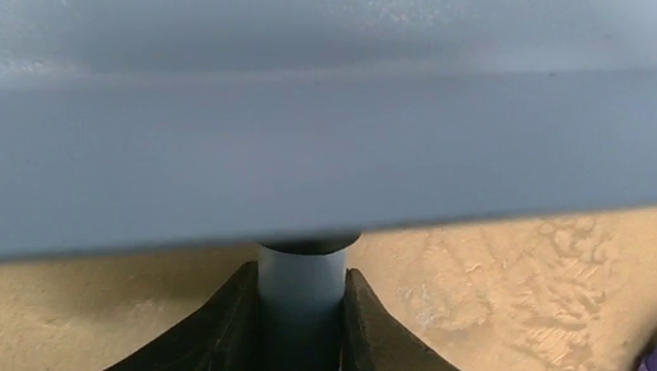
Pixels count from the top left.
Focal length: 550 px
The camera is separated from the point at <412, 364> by 81 millimetres.
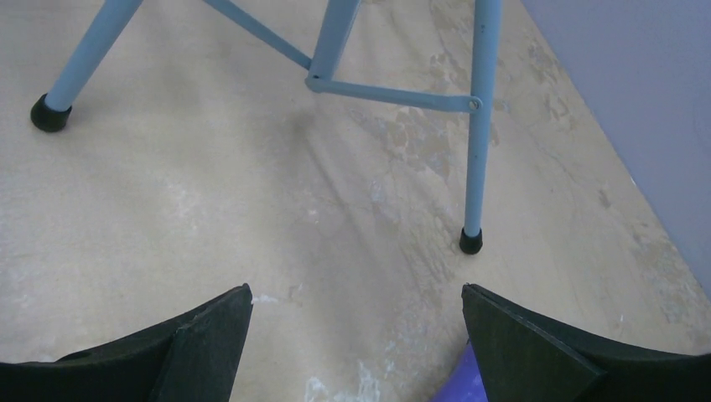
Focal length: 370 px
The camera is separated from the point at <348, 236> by 305 millimetres.
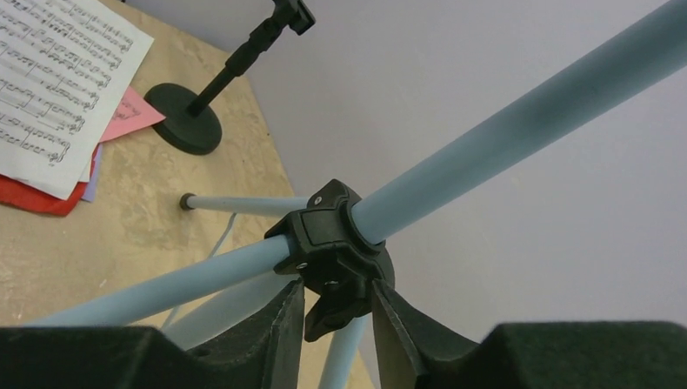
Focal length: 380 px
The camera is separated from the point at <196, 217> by 445 millimetres.
